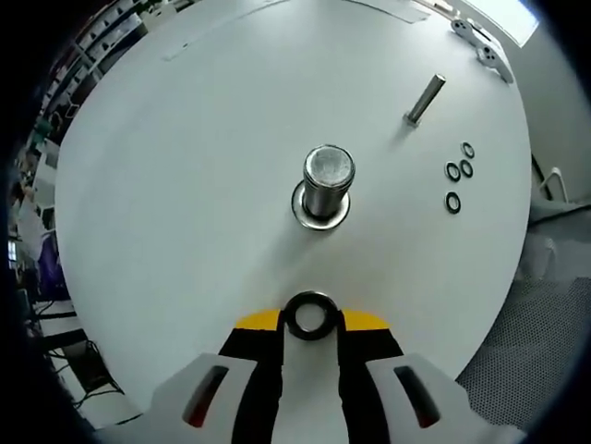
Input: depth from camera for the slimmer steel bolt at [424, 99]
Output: About 4.3in from the camera.
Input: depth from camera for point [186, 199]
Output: About 5.4in from the camera.
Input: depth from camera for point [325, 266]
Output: About 5.1in from the camera.
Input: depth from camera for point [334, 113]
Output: About 5.7in from the camera.
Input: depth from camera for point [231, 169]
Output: About 5.5in from the camera.
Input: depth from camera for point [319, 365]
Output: About 4.7in from the camera.
